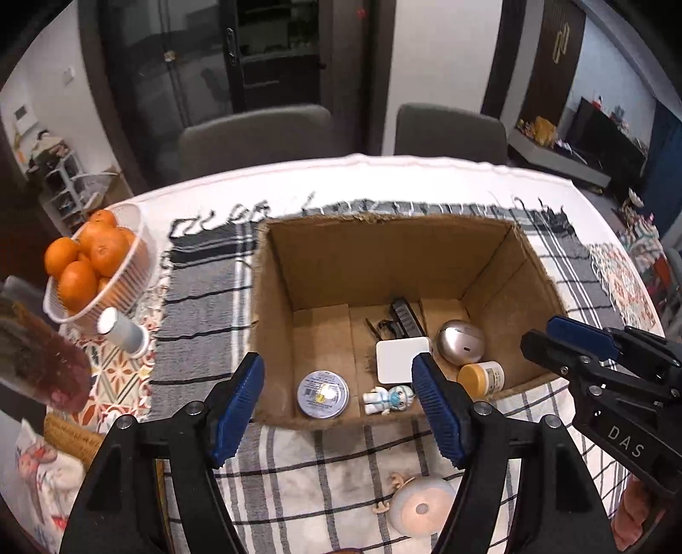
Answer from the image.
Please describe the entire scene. An open cardboard box holding several small items rests on a plaid, fringed cloth on a table, with black and blue gripper fingers in the foreground. A white basket of orange fruit stands to the left, and a pale round object lies in front of the box. Two grey chairs and a glazed dark door are visible behind the table.
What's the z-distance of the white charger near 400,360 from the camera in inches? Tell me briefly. Its depth is about 9.6 inches.
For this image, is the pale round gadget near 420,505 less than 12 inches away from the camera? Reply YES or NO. YES
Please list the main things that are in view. Cardboard box, small items, orange fruit, basket, plaid cloth, table, chairs, gripper arms.
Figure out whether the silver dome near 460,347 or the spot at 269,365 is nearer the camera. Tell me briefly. The spot at 269,365 is the nearer one.
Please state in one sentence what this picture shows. The picture shows black gripper arms with blue pads around an open cardboard box of small items on a cloth-covered table.
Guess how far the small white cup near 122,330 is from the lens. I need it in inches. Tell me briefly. The small white cup near 122,330 sits about 9.6 inches away.
